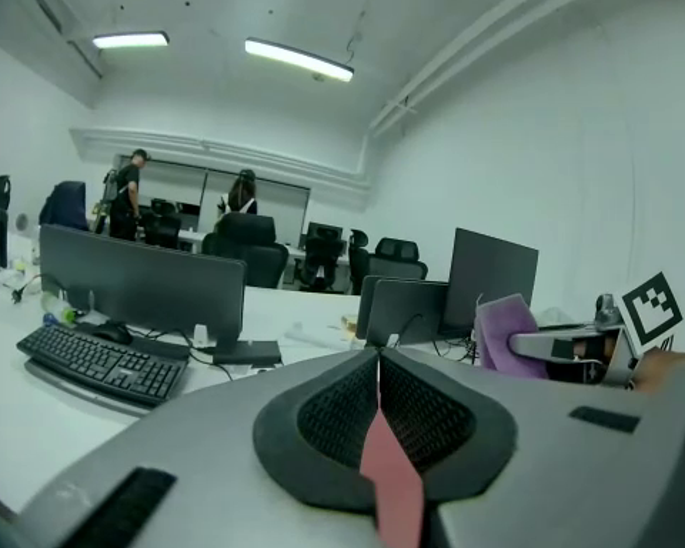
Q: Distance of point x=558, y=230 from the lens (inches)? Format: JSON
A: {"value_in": 32.9}
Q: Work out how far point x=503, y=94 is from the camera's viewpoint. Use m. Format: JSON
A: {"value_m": 1.081}
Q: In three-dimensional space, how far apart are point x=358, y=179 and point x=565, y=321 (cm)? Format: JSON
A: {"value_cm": 322.1}
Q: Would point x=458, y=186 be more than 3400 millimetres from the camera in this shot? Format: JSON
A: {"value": false}
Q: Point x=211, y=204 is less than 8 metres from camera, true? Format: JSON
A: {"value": true}
